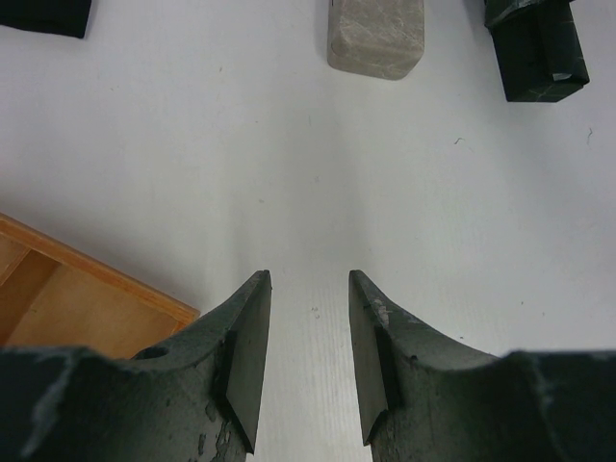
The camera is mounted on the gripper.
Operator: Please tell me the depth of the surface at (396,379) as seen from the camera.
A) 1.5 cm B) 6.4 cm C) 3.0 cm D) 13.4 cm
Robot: B)
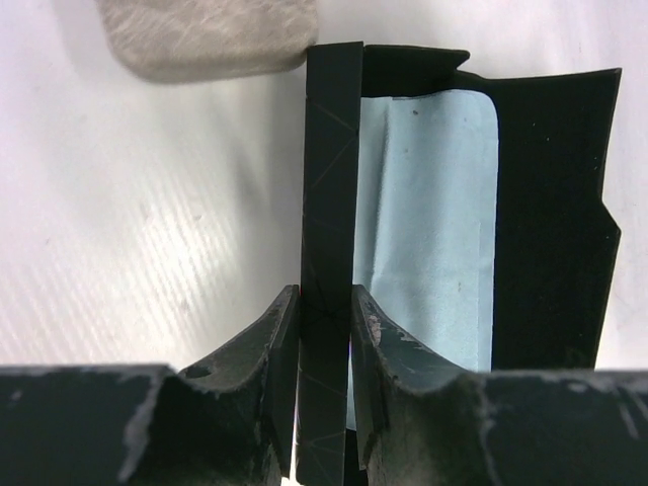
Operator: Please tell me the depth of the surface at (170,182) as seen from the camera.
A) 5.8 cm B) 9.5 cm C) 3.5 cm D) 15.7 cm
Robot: D)
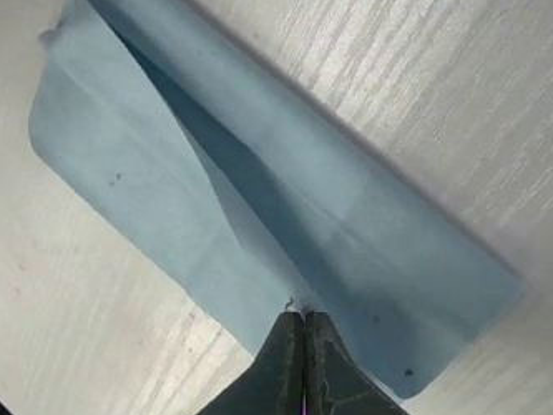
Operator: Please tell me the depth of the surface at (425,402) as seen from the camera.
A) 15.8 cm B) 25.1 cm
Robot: A)
